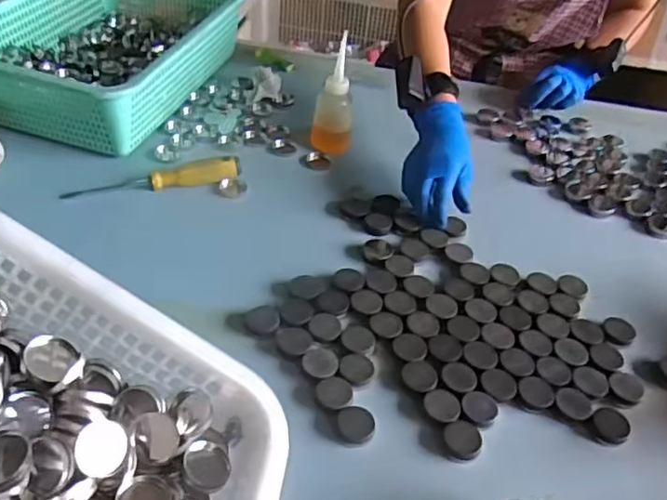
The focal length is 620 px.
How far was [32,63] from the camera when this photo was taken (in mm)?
871

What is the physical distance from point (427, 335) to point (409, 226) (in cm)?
17.2

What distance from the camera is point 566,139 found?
950 millimetres

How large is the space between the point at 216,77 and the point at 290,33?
1.30m

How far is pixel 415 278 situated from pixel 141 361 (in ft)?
1.08

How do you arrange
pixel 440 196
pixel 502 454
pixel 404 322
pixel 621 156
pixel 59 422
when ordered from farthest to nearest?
pixel 621 156
pixel 440 196
pixel 404 322
pixel 502 454
pixel 59 422

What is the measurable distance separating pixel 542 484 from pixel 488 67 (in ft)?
2.61

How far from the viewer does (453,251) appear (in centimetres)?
71.8

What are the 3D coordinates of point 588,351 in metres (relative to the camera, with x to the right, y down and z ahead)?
(0.253, 0.101, 0.619)

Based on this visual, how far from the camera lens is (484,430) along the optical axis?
549 mm

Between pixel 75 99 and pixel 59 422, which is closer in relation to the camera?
pixel 59 422

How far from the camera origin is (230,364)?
454 mm

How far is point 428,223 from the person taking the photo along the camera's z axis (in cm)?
73.9

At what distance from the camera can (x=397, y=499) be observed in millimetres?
499

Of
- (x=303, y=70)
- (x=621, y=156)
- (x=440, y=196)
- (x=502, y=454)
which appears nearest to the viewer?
(x=502, y=454)

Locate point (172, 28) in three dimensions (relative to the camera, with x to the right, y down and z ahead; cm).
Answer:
(-26.9, -37.1, 103.8)

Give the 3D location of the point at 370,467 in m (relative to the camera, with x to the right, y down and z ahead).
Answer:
(0.031, 0.181, 0.515)

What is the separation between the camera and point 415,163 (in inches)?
30.55

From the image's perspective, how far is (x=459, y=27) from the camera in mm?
1112

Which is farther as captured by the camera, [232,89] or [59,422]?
[232,89]

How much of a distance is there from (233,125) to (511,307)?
463mm

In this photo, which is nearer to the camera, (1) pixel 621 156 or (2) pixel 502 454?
(2) pixel 502 454

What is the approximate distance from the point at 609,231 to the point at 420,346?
1.123 ft
